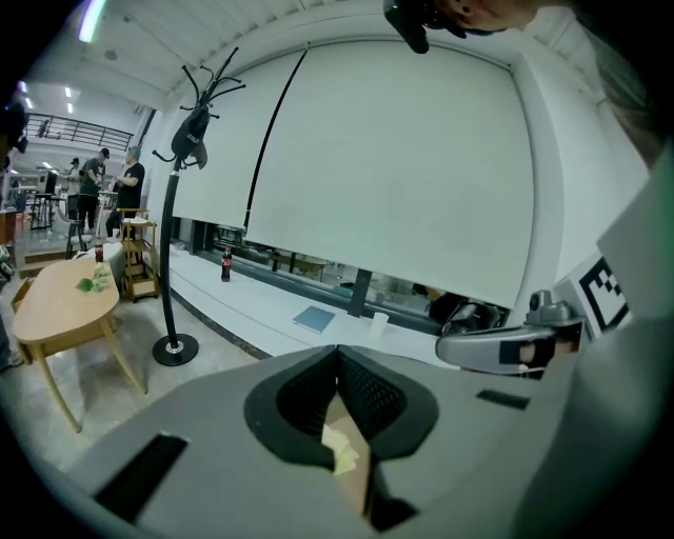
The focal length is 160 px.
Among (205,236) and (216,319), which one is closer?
(216,319)

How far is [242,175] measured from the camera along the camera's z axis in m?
0.965

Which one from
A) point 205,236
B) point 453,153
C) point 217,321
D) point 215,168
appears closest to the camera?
point 453,153

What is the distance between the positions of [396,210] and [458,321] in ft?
2.174

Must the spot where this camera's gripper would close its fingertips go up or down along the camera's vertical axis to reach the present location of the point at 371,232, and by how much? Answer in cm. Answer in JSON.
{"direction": "up", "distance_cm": 23.7}

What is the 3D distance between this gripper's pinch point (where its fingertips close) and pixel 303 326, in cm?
64.0

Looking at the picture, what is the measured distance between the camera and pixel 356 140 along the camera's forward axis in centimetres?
73.6

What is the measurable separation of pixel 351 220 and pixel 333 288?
1.824 ft

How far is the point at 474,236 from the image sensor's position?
63.9 cm

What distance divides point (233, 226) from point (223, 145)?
2.578 feet

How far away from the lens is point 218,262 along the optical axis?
1.273 meters

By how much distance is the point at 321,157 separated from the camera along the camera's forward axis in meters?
0.800

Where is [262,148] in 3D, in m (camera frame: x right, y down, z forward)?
(-0.511, -0.841, 0.901)

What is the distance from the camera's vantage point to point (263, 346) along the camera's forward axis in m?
0.823

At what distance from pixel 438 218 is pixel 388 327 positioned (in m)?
0.642

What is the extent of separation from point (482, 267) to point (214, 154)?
2149 mm

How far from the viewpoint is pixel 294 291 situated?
3.483 feet

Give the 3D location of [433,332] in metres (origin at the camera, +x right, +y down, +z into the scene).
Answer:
(0.590, 0.386, 0.836)

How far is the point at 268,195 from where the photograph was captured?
921 millimetres

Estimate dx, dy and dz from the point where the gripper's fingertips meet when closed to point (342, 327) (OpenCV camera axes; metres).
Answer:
(0.027, 0.245, 0.657)

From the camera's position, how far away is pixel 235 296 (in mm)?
871

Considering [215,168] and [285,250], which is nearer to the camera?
[285,250]

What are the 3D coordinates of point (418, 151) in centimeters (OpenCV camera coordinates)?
(42.9, -61.0, 65.7)

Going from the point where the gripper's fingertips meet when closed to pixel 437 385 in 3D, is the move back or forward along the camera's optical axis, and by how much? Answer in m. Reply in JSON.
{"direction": "back", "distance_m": 0.061}

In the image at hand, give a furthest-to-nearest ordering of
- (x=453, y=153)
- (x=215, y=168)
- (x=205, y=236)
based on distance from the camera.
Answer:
(x=205, y=236)
(x=215, y=168)
(x=453, y=153)

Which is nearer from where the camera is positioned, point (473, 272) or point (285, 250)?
point (473, 272)

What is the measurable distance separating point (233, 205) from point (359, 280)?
1.047 m
